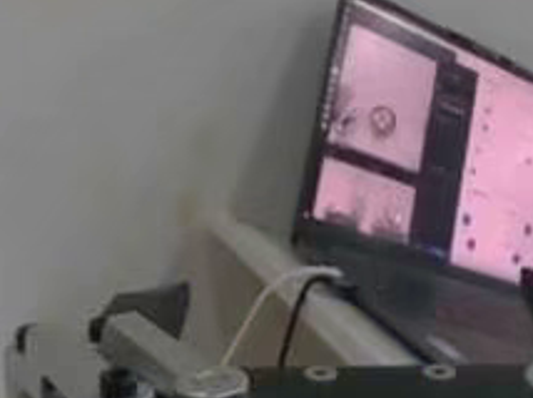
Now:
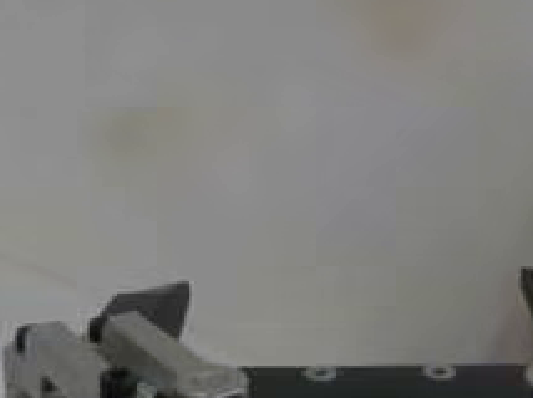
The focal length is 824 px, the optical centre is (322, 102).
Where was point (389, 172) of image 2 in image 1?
[32, 105]
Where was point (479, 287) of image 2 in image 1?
[148, 212]
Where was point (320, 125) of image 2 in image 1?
out of view
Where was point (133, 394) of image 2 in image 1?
on the gripper
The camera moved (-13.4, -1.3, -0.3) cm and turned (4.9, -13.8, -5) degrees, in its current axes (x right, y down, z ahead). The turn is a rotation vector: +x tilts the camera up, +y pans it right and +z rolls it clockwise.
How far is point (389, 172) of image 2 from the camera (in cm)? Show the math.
Same point in image 1: (32, 105)
Lens distortion: small
Without the rotation = (32, 105) rotated by (-4.9, 13.8, 5) degrees = (239, 158)
Disparity in x = 239 − 389 = -150 px
Pixels from centre = 239 − 322 = -83 px
Depth = (focal length × move right − pixels from centre × move ahead) ÷ disparity = (824 × (-13.4) − (-83) × (-0.3)) ÷ (-150) = (-11041.6 − 24.9) ÷ (-150) = -11066.5 ÷ (-150) = 73.8 cm
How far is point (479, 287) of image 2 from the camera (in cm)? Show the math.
Same point in image 1: (148, 212)
Lens distortion: small
Without the rotation = (148, 212) rotated by (-4.9, 13.8, 5) degrees = (336, 275)
Disparity in x = 336 − 479 = -143 px
Pixels from centre = 336 − 322 = 14 px
Depth = (focal length × move right − pixels from centre × move ahead) ÷ disparity = (824 × (-13.4) − 14 × (-0.3)) ÷ (-143) = (-11041.6 − (-4.2)) ÷ (-143) = -11037.4 ÷ (-143) = 77.2 cm
